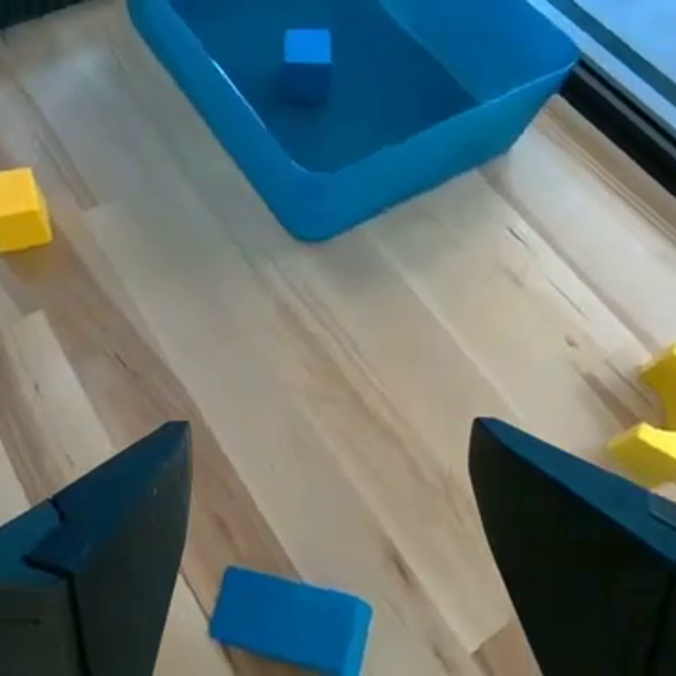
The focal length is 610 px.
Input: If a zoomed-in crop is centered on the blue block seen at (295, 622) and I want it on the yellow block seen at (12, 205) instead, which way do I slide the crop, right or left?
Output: Left.
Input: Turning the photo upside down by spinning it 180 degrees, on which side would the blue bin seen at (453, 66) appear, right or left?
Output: Left.
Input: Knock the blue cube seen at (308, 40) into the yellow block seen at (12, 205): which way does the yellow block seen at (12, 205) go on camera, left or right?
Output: Left.
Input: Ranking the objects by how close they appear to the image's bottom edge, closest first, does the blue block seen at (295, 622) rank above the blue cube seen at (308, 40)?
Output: Yes.
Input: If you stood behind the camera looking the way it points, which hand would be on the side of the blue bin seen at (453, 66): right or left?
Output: Right.
